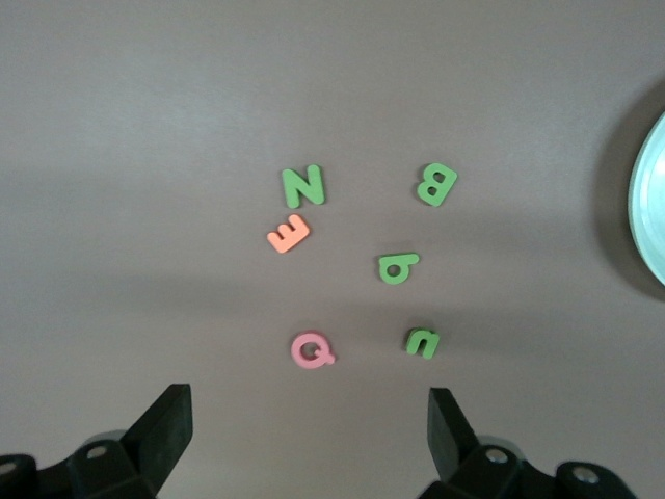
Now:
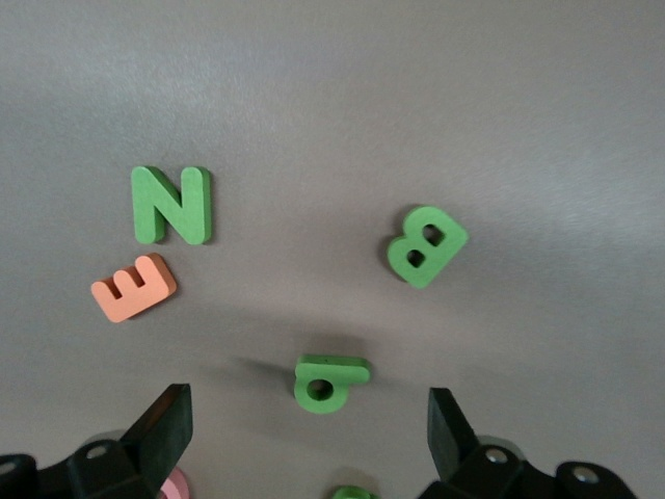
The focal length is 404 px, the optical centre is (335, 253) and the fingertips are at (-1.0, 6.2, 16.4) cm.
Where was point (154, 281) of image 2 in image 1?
[299, 227]
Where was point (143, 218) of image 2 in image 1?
[291, 195]
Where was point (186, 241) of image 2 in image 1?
[314, 203]
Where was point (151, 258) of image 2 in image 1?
[297, 215]
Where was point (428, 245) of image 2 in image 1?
[437, 183]
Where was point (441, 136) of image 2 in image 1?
[434, 126]
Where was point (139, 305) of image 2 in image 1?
[293, 241]
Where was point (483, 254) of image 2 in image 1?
[468, 183]
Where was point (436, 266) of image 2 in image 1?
[443, 193]
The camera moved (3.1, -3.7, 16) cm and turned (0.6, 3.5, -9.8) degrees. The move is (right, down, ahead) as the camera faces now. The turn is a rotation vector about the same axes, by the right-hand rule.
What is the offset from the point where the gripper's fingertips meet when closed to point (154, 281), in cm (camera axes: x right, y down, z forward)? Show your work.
Match in image 1: (299, 227)
Lens distortion: small
Corrected for the turn = (299, 227) rotated by (-0.6, -3.5, 9.8) degrees = (279, 223)
Disparity in x = 279 - 154 = 125 px
Pixels from centre = 279 - 335 = -56 px
Depth = (focal length * move right - pixels from centre * move ahead) / disparity = (404 * 3.1 - (-56) * 16) / 125 = (1252.4 - (-896)) / 125 = 2148.4 / 125 = 17.2 cm
Right of the camera = (x - centre x) * depth / focal length = (154 - 335) * 17.2 / 404 = -7.7 cm
Down from the camera = (y - centre y) * depth / focal length = (281 - 253) * 17.2 / 404 = 1.2 cm
Offset = (right, down, depth) - fingertips = (-7.7, 1.2, 17.2) - (-1.0, 6.2, 16.4) = (-6.7, -5.0, 0.8) cm
Would closing now pinch that exact spot? no
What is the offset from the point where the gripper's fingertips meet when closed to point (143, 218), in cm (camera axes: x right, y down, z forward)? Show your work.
Match in image 1: (291, 195)
Lens distortion: small
Corrected for the turn = (291, 195) rotated by (-0.6, -3.5, 9.8) degrees = (276, 190)
Disparity in x = 276 - 143 = 133 px
Pixels from centre = 276 - 335 = -59 px
Depth = (focal length * move right - pixels from centre * move ahead) / disparity = (404 * 3.1 - (-59) * 16) / 133 = (1252.4 - (-944)) / 133 = 2196.4 / 133 = 16.5 cm
Right of the camera = (x - centre x) * depth / focal length = (143 - 335) * 16.5 / 404 = -7.8 cm
Down from the camera = (y - centre y) * depth / focal length = (218 - 253) * 16.5 / 404 = -1.4 cm
Offset = (right, down, depth) - fingertips = (-7.8, -1.4, 16.5) - (-1.0, 6.2, 16.4) = (-6.8, -7.6, 0.1) cm
Would closing now pinch that exact spot? no
